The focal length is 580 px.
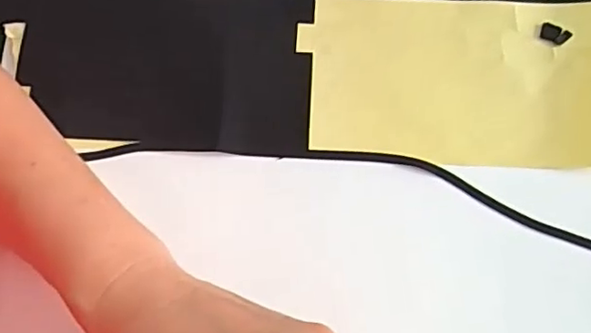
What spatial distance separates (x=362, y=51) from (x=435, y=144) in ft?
0.230

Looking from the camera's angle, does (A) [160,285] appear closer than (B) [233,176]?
Yes

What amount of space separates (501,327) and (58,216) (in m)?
0.226

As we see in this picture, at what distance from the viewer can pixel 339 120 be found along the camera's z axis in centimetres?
32.5

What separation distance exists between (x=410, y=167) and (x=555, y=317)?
0.352 ft

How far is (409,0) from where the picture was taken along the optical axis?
1.164 ft

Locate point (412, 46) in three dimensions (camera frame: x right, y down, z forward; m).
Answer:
(0.069, -0.071, 0.342)

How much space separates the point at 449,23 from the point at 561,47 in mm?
67

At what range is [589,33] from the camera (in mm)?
347

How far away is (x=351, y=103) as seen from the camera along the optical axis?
0.328 meters

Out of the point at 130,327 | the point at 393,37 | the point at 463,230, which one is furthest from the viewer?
the point at 393,37

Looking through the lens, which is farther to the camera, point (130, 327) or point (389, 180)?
point (389, 180)

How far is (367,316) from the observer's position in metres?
0.312

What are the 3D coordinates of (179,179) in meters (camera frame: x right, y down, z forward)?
(-0.063, 0.007, 0.319)

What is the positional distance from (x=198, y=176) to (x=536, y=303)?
0.192 meters

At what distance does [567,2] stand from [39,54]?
0.333 m

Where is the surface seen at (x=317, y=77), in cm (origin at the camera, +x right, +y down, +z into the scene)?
(1.3, -5.2, 33.9)

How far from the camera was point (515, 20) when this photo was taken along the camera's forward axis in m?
0.349

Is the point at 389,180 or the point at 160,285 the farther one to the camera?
the point at 389,180

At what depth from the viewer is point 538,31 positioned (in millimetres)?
350

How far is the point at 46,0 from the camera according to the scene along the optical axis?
0.364 meters

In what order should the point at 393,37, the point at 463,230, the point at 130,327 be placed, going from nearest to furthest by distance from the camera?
the point at 130,327 < the point at 463,230 < the point at 393,37

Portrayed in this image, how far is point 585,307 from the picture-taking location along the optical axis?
30.0 cm
